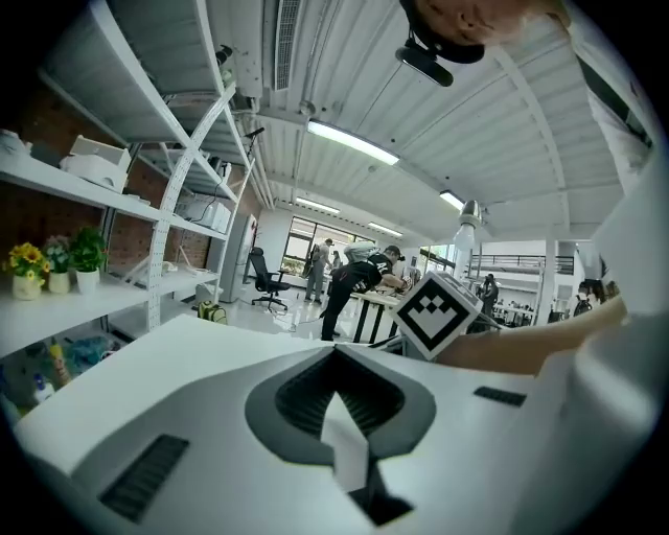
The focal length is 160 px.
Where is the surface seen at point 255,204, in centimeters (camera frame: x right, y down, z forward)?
(-207.4, -170.0, 377.2)

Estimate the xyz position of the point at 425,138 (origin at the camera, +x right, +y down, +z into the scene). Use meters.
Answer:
(1.182, -1.663, 1.500)

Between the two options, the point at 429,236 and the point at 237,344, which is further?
the point at 429,236

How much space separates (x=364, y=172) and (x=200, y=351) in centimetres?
321.7

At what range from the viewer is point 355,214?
4.167 meters

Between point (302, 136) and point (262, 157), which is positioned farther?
point (262, 157)

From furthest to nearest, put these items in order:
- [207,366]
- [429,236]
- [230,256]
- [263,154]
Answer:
[429,236] → [263,154] → [230,256] → [207,366]

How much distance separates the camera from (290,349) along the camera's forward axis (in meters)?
0.285

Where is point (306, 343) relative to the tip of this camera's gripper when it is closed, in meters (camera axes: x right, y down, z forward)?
(-0.067, 0.112, 0.213)

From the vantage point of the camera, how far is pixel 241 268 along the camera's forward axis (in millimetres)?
2440

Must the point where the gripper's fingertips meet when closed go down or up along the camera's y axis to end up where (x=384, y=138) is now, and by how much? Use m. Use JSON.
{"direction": "up", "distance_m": 1.826}

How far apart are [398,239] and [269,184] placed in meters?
3.984

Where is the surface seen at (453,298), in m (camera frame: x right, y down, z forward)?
(0.111, 0.028, 0.124)

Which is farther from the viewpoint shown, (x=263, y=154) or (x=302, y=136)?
(x=263, y=154)

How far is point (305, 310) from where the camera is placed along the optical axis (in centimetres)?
293.9

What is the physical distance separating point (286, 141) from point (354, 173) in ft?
4.470

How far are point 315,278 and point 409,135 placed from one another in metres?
3.213

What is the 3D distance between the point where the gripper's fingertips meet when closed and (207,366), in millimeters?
217

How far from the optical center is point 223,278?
2.097 meters

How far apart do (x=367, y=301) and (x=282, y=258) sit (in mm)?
3127

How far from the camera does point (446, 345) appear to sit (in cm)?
11.6

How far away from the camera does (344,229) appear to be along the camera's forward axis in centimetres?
438.9

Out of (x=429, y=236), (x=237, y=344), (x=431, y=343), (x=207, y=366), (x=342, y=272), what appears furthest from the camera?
(x=429, y=236)

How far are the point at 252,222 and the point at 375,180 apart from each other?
2.392 m

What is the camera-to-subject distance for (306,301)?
361.5cm

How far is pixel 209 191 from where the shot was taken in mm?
1230

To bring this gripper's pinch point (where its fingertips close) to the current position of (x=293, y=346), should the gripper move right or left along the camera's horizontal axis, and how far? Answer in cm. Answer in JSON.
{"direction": "left", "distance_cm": 9.1}
